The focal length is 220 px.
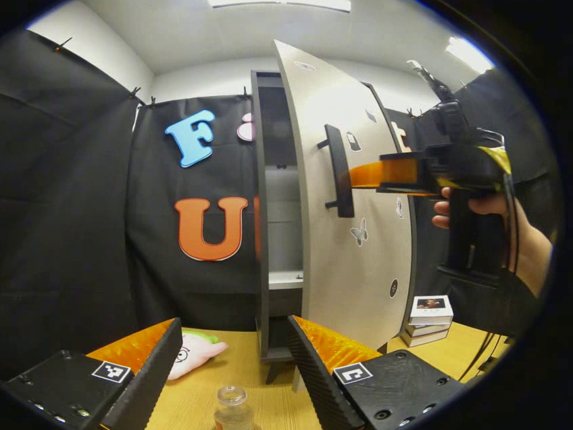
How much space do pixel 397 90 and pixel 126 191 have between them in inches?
101.95

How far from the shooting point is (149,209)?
843 mm

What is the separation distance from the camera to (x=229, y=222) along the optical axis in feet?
2.933

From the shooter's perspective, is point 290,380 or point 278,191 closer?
point 290,380

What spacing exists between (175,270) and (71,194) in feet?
1.945

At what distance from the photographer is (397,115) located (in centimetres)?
128.8

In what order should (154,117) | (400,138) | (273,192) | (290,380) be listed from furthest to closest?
1. (400,138)
2. (154,117)
3. (273,192)
4. (290,380)

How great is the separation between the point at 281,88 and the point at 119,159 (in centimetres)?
80.8

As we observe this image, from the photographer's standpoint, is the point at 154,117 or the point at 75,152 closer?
the point at 75,152

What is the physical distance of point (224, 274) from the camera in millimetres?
845

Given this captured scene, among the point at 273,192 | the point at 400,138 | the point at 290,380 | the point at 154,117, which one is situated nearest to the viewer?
the point at 290,380

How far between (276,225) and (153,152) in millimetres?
770

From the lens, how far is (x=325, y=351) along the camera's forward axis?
9.2cm

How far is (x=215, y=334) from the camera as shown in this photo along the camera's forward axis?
74.3 cm

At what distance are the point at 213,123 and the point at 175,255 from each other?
81.4cm

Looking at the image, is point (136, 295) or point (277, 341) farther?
point (136, 295)

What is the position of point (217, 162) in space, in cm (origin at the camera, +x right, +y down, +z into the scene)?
(-32.3, -29.2, 98.0)

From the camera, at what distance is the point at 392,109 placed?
1.303 metres

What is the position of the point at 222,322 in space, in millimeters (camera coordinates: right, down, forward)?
(-259, 535, 810)

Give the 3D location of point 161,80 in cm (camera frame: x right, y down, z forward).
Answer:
(-119.2, -166.4, 157.4)

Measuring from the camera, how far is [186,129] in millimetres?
990

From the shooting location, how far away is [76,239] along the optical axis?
524mm

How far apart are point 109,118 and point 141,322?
46.14 inches
